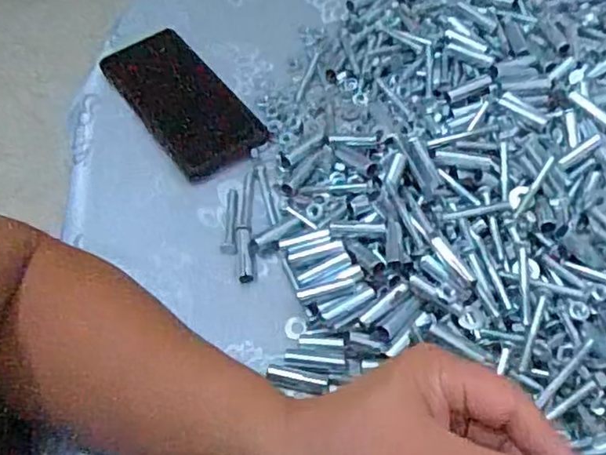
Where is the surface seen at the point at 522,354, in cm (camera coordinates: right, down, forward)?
(13.7, 8.0, 39.3)

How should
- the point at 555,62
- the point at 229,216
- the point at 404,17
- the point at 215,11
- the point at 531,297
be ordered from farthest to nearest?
the point at 215,11 > the point at 404,17 > the point at 555,62 > the point at 229,216 > the point at 531,297

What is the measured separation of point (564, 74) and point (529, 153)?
4.13 inches

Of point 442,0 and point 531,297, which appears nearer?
point 531,297

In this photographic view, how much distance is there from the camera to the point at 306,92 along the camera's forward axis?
0.534 m

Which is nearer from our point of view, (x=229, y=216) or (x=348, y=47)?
(x=229, y=216)

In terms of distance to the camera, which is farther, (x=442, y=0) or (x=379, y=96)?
(x=442, y=0)

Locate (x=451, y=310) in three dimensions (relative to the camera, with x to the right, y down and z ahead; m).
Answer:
(0.094, 0.053, 0.400)

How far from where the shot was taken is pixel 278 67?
0.549 meters

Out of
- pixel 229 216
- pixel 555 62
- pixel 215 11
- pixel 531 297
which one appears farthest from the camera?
pixel 215 11

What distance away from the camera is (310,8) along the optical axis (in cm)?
60.2

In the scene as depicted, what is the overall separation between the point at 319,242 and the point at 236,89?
0.171 meters

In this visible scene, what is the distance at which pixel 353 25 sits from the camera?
573mm

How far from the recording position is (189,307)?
44.1cm

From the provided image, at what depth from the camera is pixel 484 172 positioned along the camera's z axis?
0.446 m

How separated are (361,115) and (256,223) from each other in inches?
5.33

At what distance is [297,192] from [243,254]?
64 mm

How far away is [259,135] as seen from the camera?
512mm

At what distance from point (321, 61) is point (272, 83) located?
48 mm

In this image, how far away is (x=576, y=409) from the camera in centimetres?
37.7

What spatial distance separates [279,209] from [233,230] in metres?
0.039

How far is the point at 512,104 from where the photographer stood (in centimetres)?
48.0

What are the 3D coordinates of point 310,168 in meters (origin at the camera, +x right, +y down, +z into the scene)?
(0.006, -0.046, 0.486)
